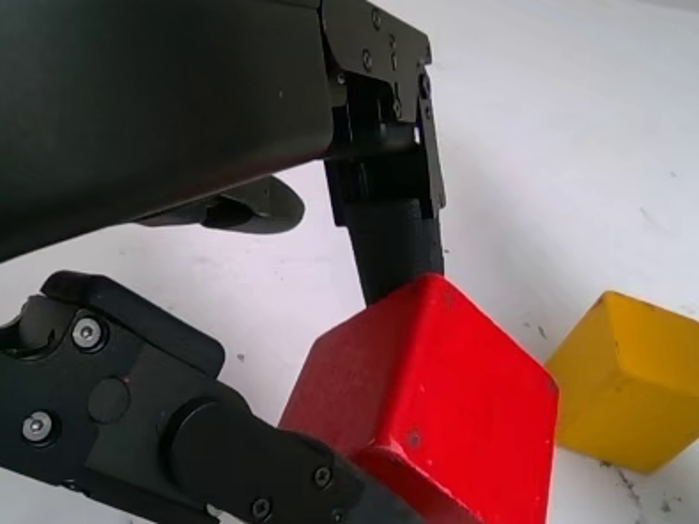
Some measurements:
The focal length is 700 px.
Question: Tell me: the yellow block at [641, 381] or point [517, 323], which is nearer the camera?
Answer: The yellow block at [641, 381] is nearer.

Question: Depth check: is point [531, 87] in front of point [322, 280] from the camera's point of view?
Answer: No

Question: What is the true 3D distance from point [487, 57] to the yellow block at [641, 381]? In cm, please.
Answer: Straight line: 31.3 centimeters.

